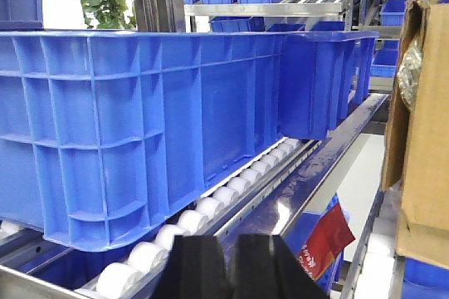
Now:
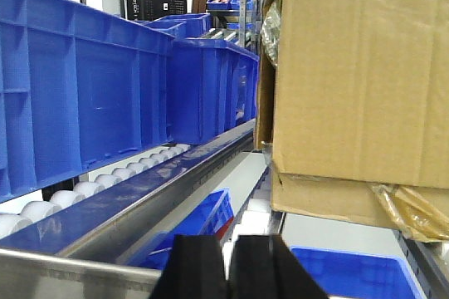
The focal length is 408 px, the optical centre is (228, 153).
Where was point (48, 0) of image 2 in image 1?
[178, 40]
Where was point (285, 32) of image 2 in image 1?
[426, 77]
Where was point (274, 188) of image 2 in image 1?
[400, 233]
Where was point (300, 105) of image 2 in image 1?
[439, 156]
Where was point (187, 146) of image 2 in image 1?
[296, 141]
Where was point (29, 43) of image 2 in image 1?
[163, 85]
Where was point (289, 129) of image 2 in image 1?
[423, 179]
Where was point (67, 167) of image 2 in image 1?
[192, 188]
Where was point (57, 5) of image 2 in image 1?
[186, 42]
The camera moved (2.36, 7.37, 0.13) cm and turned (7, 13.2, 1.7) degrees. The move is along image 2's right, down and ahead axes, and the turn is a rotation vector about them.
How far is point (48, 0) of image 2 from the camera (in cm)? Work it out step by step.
Match in image 1: (178, 40)
Lens distortion: small
Without the rotation = (178, 40) rotated by (-7, -13.2, -1.7) degrees = (78, 90)
Shift in y = 90 − 0 = 90 px
Pixels from centre = 90 − 153 = -63 px
Depth = (focal length × move down − pixels from centre × move ahead) ÷ shift = (408 × 7.37 − (-63) × 0.13) ÷ 90 = (3006.96 − (-8.19)) ÷ 90 = 3015.15 ÷ 90 = 33.5 cm
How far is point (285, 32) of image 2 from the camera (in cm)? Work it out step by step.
Match in image 1: (426, 77)
Lens distortion: small
Without the rotation = (426, 77) rotated by (-7, -13.2, -1.7) degrees = (316, 128)
Shift in y = 128 − 32 = 96 px
Pixels from centre = 128 − 153 = -25 px
Depth = (focal length × move down − pixels from centre × move ahead) ÷ shift = (408 × 7.37 − (-25) × 0.13) ÷ 96 = (3006.96 − (-3.25)) ÷ 96 = 3010.21 ÷ 96 = 31.4 cm
